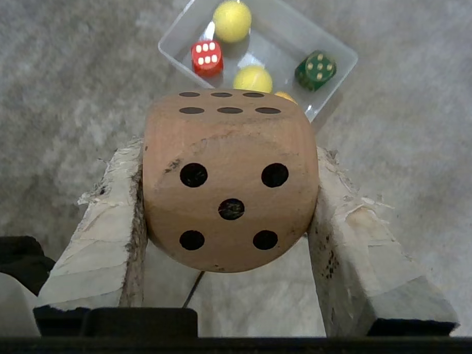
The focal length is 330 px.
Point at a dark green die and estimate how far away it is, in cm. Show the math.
Position in the image: (317, 68)
Endpoints: (304, 60), (326, 81)
Size in pixels = sqrt((326 - 304)^2 + (81 - 60)^2) = 30 px
Real size ≈ 5.0 cm
Depth = focal length * real size / size in pixels = 330 * 5.0 / 30 = 55.0 cm
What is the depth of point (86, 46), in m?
0.620
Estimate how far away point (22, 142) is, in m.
0.619
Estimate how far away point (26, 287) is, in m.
0.351
